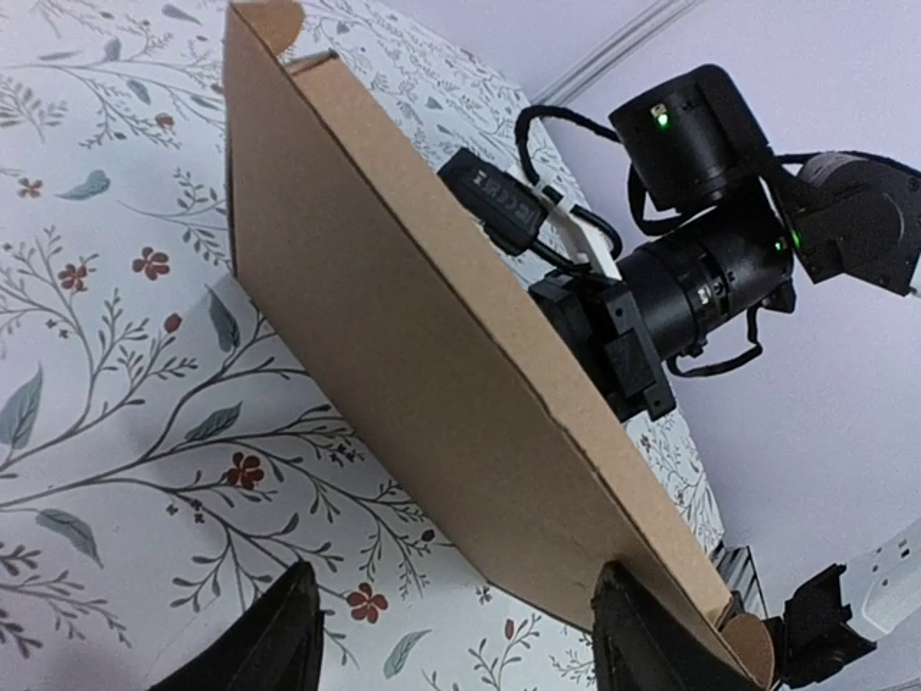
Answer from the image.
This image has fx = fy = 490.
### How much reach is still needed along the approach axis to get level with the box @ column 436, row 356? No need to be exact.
About 1 inch.

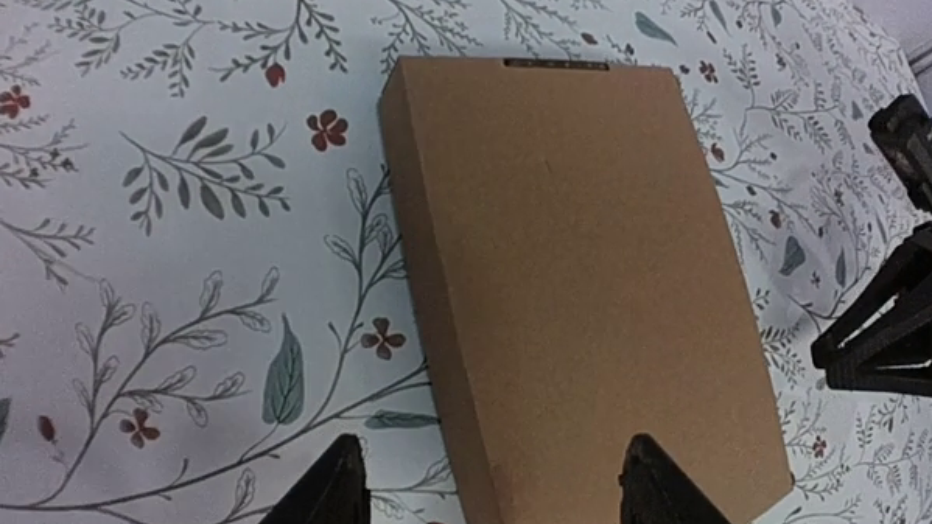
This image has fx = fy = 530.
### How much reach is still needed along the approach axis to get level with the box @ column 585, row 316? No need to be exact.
About 3 inches.

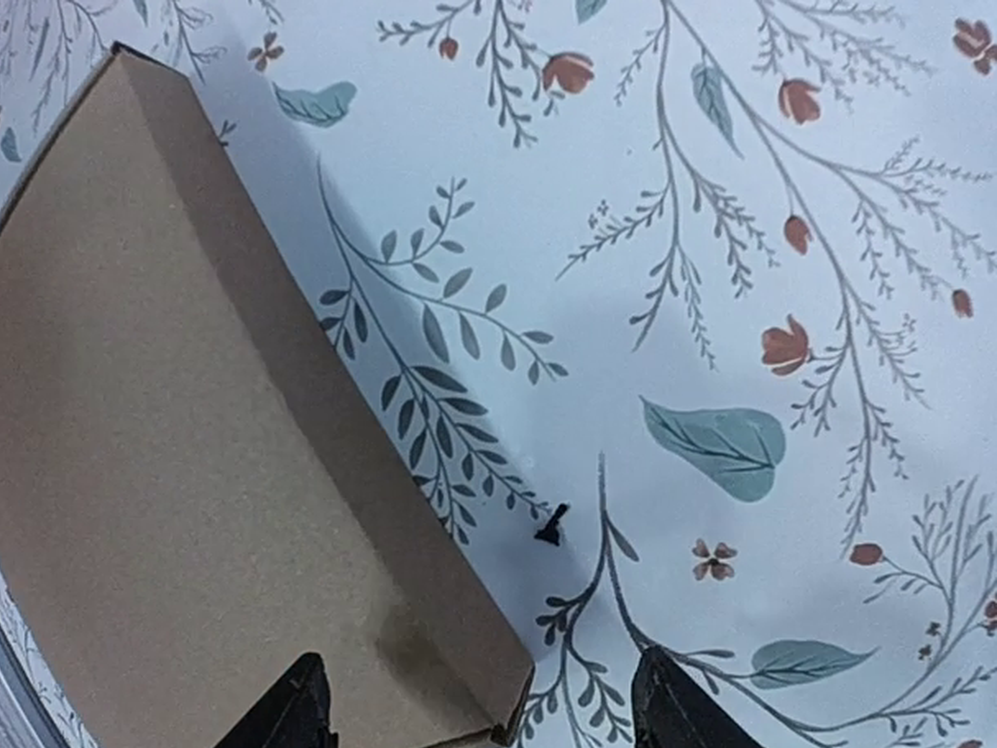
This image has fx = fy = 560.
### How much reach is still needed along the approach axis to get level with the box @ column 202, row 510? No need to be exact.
About 1 inch.

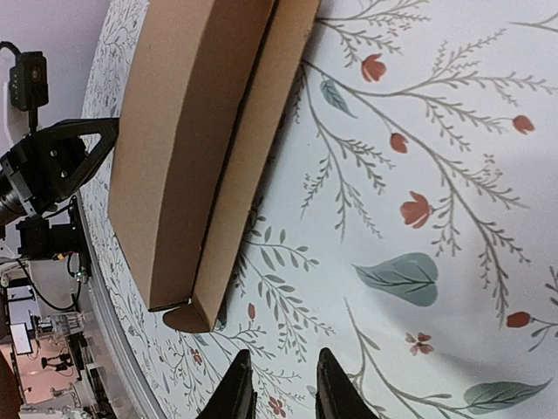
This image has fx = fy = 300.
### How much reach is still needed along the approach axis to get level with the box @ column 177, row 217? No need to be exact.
About 3 inches.

